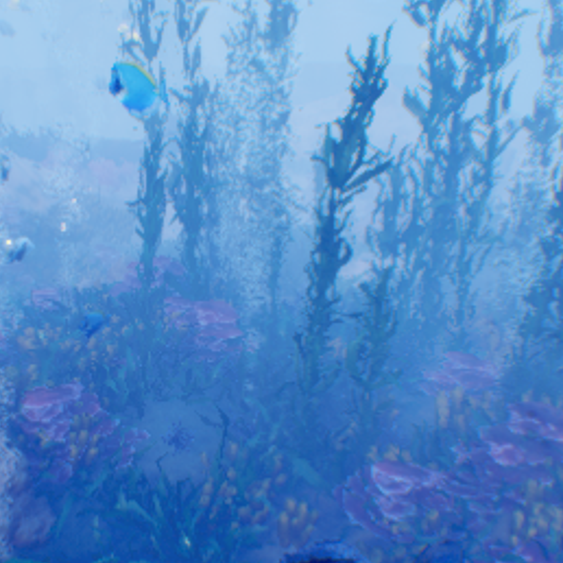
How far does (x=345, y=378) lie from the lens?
12732 millimetres

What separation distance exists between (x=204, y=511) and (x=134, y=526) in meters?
1.04

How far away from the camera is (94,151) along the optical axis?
89.8 ft

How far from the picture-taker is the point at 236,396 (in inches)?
487

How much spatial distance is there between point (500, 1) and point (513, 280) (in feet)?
20.0

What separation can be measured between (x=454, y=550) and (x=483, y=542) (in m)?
3.61

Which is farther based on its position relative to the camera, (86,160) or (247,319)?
(86,160)

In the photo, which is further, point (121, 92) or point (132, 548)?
point (132, 548)

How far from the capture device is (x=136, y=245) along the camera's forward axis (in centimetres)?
2155

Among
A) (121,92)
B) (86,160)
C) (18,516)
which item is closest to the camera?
(121,92)

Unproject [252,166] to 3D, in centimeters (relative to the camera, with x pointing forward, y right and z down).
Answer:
(1577, -78, -244)

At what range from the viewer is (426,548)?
636cm

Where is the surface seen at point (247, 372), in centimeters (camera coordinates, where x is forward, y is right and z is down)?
(1231, -67, 164)

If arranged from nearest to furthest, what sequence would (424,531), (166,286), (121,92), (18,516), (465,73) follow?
(121,92) → (18,516) → (424,531) → (465,73) → (166,286)

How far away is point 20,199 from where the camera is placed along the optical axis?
2120 cm

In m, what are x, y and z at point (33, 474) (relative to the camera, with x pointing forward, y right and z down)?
(9.06, -3.45, 2.70)

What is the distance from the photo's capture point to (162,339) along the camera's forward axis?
12303 millimetres

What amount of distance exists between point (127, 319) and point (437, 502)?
6632 millimetres

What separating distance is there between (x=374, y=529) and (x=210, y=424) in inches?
127

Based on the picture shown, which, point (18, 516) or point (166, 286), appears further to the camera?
point (166, 286)

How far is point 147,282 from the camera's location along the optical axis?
12.9 metres

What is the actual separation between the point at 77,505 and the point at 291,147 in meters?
29.2

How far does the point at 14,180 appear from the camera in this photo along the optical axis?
21534 millimetres
